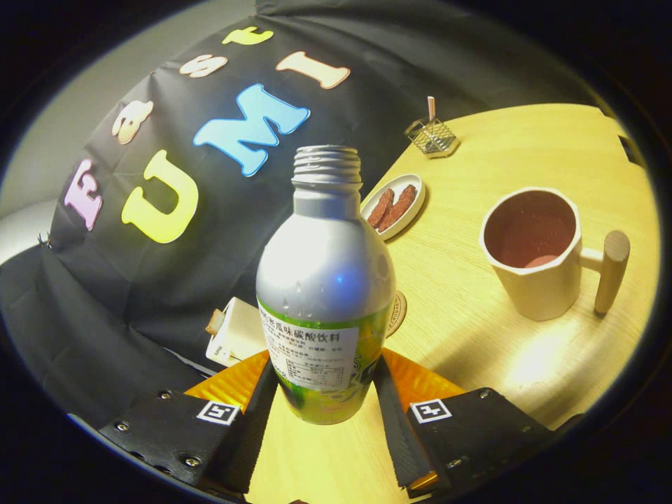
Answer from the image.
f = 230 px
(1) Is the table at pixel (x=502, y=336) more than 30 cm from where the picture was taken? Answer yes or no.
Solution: No.
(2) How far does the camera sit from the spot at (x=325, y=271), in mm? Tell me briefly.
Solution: The depth of the spot at (x=325, y=271) is 77 mm.
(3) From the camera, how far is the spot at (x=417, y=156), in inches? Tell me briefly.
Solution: The spot at (x=417, y=156) is at a depth of 25.7 in.
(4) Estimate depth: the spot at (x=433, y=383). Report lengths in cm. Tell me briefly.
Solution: Seen from the camera, the spot at (x=433, y=383) lies at a depth of 8.8 cm.
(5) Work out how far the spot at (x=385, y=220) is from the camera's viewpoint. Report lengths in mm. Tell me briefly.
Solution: The range from the camera to the spot at (x=385, y=220) is 508 mm.
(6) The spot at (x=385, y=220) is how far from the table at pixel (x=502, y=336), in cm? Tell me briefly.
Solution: distance from the table at pixel (x=502, y=336) to the spot at (x=385, y=220) is roughly 38.2 cm
